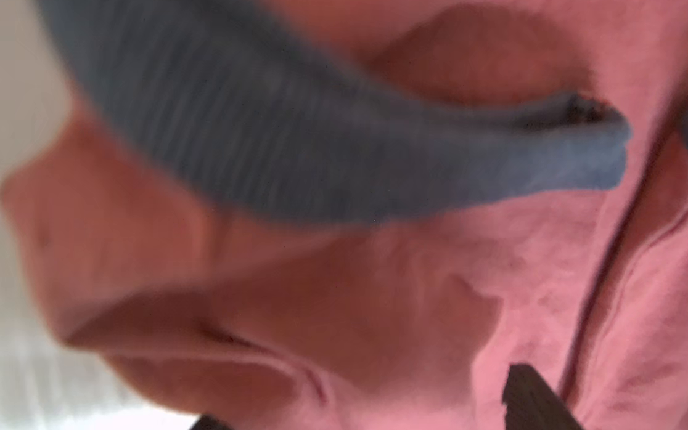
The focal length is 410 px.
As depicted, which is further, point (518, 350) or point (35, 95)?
point (518, 350)

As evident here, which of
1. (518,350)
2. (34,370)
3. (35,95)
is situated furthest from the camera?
(518,350)

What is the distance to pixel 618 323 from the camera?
128 millimetres

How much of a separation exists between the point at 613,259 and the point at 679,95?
48 millimetres

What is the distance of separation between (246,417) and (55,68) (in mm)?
68

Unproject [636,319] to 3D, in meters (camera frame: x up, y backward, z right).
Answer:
(-0.032, -0.132, 0.096)

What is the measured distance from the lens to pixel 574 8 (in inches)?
3.01

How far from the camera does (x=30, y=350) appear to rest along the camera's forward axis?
3.65 inches

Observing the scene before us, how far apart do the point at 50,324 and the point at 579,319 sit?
0.133 m

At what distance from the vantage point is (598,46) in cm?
8.1

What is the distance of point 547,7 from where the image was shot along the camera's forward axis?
76 mm

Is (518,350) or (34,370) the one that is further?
(518,350)

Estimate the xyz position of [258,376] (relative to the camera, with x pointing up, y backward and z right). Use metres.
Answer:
(-0.031, -0.095, -0.017)

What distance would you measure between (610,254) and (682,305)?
42 millimetres

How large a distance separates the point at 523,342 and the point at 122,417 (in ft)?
0.339

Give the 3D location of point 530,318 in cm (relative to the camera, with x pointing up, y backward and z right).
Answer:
(-2.8, -12.0, 5.5)

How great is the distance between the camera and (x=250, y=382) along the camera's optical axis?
94mm

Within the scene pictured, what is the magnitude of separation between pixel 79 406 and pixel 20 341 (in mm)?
19

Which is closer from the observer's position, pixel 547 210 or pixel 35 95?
pixel 35 95

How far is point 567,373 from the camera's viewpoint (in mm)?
137

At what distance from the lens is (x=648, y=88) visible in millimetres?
90

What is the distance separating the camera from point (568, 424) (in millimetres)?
75

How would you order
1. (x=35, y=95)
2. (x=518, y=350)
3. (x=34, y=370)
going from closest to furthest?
(x=35, y=95), (x=34, y=370), (x=518, y=350)
